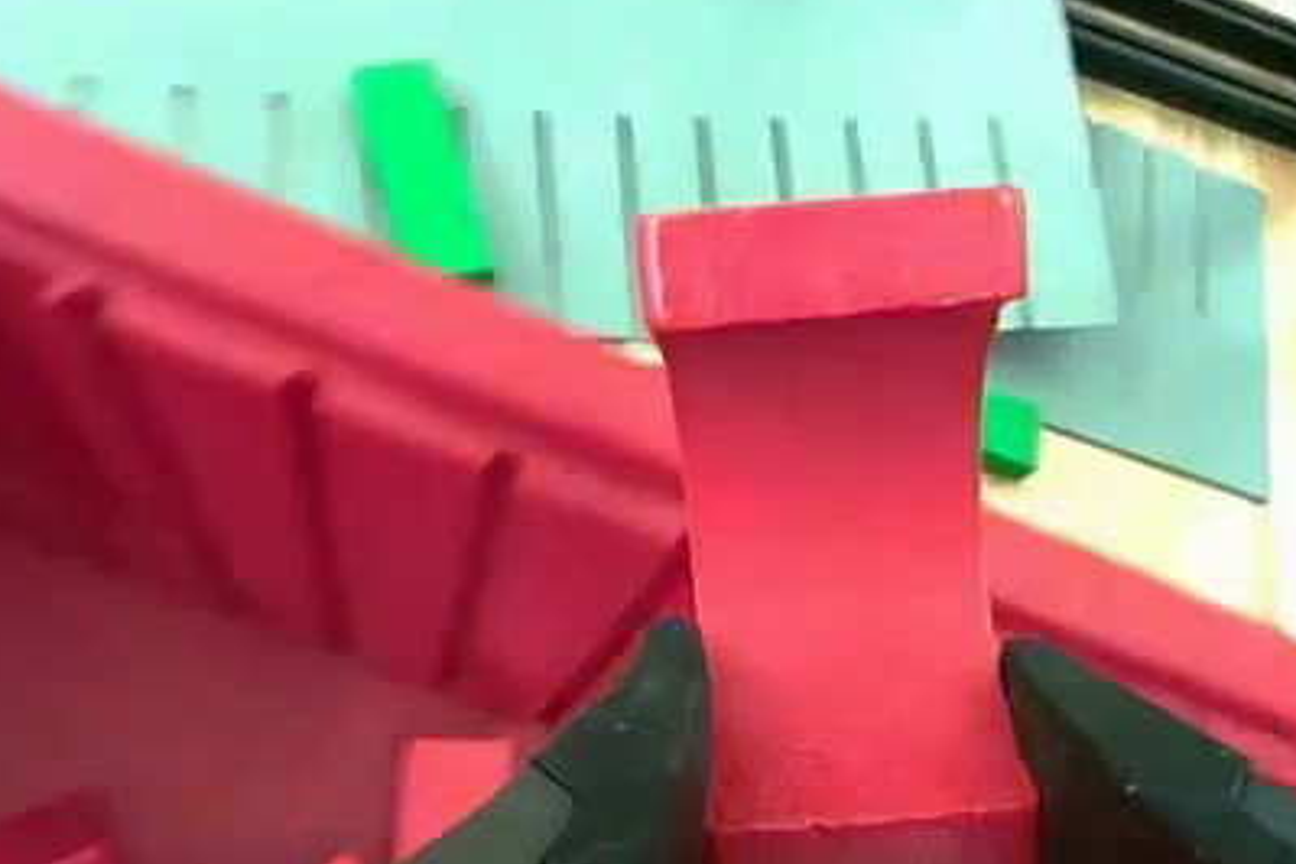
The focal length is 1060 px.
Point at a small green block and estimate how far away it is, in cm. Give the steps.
Pixel: (1008, 410)
Edge pixels: (1009, 475), (1014, 397)
Span in the image = √((1014 − 1009)² + (475 − 397)²) = 78 px
True span ≈ 3.2 cm
Depth = focal length × true span / span in the image = 1060 × 3.2 / 78 = 43.5 cm
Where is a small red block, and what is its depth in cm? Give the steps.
Pixel: (823, 258)
Edge pixels: (642, 274), (1024, 242)
Span in the image = √((1024 − 642)² + (274 − 242)²) = 383 px
True span ≈ 3.0 cm
Depth = focal length × true span / span in the image = 1060 × 3.0 / 383 = 8.3 cm
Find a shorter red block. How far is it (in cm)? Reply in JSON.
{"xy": [453, 768], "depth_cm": 31.6}
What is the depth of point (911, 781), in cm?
9.1
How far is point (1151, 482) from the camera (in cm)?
46.4
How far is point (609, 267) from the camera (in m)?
0.41
